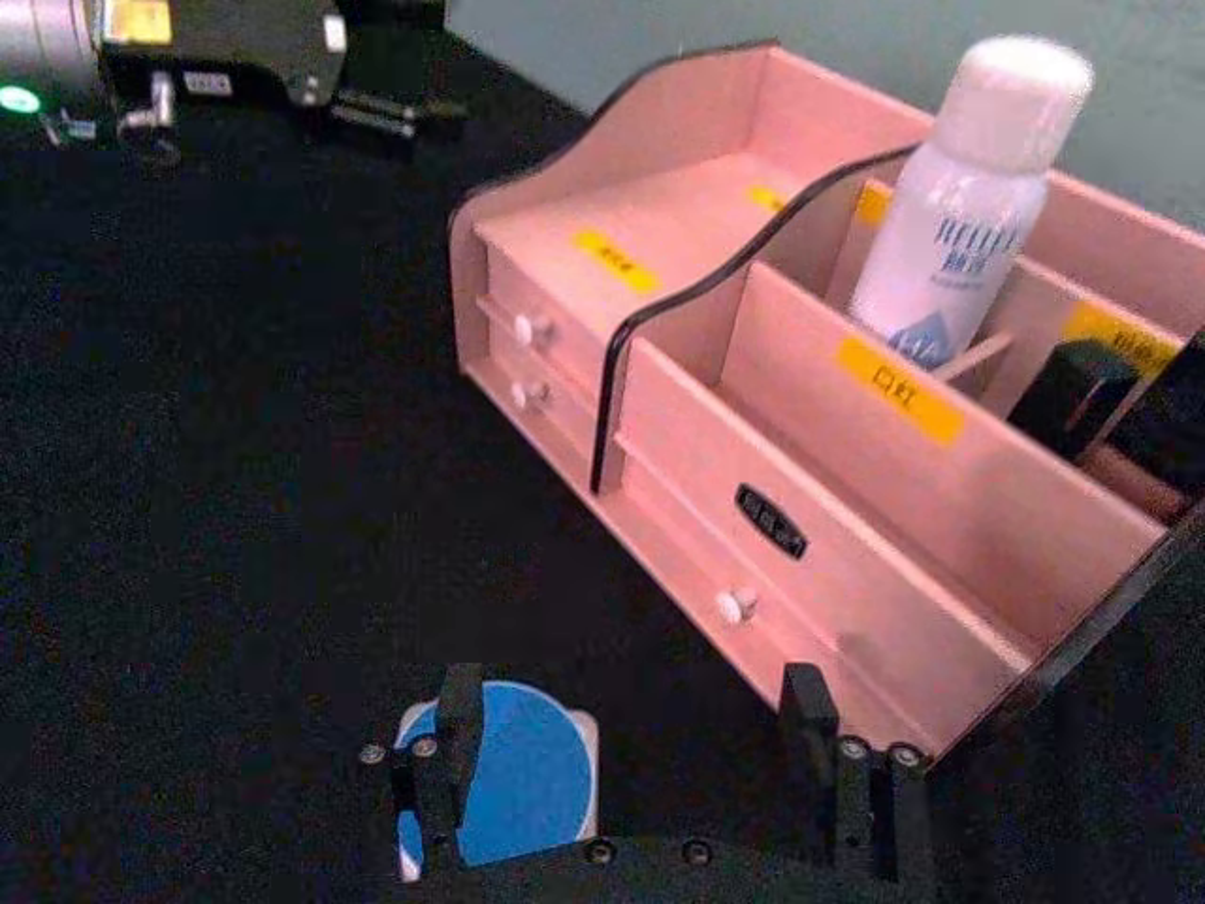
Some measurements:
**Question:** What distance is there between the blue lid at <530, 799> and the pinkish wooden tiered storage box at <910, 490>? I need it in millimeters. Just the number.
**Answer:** 165

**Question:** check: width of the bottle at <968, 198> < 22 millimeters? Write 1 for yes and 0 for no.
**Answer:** 0

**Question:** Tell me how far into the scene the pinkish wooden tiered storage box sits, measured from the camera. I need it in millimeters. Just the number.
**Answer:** 261

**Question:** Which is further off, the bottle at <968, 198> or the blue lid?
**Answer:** bottle

